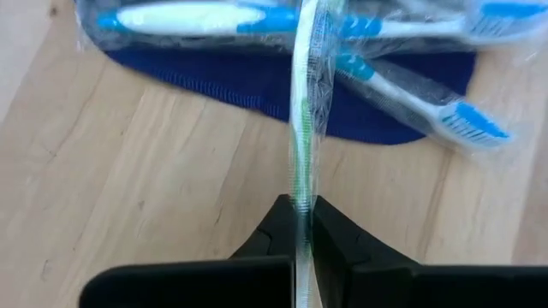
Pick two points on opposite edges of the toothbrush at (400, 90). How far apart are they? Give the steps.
True span: about 8.5 cm
Opposite edges: (336, 59), (505, 143)
Span in pixels = sqrt((505 - 336)^2 + (143 - 59)^2) = 189 px
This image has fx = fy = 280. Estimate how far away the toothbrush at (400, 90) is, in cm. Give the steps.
Depth = focal length * true span / span in pixels = 280 * 8.5 / 189 = 12.6 cm
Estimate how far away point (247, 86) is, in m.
0.12
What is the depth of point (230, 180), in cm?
12.3
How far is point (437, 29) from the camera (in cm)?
11.9
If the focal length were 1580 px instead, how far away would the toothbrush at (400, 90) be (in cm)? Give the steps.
Depth = focal length * true span / span in pixels = 1580 * 8.5 / 189 = 71.1 cm
